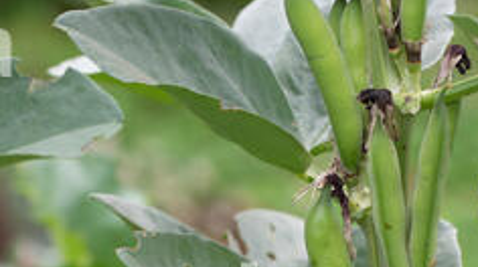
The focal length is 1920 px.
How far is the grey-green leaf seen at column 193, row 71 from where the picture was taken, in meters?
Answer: 0.680 m.
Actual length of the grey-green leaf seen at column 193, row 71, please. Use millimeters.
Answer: 99 mm.
